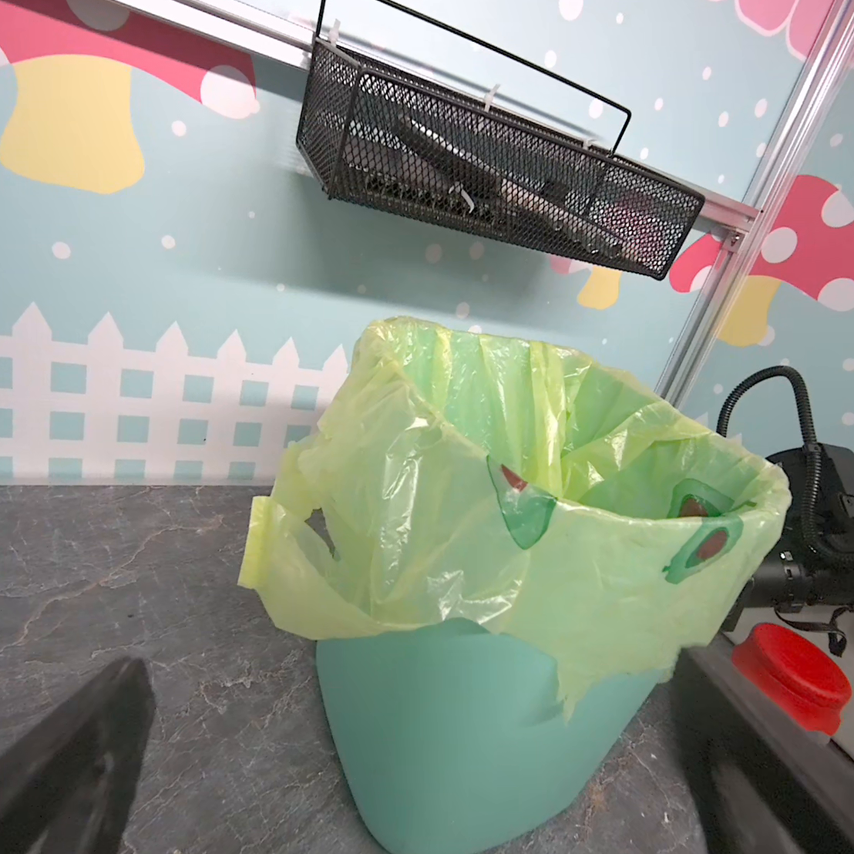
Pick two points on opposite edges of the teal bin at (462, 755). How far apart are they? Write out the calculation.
Actual size ≈ 18.1 cm
Opposite edges: (339, 758), (638, 709)
Size in the image = sqrt((638 - 339)^2 + (758 - 709)^2) = 303 px
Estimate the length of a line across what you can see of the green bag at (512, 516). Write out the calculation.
Actual size ≈ 23.6 cm
Opposite edges: (290, 448), (741, 586)
Size in the image = sqrt((741 - 290)^2 + (586 - 448)^2) = 472 px
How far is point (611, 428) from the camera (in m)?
0.388
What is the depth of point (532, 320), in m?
0.717
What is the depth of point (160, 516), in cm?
50.6
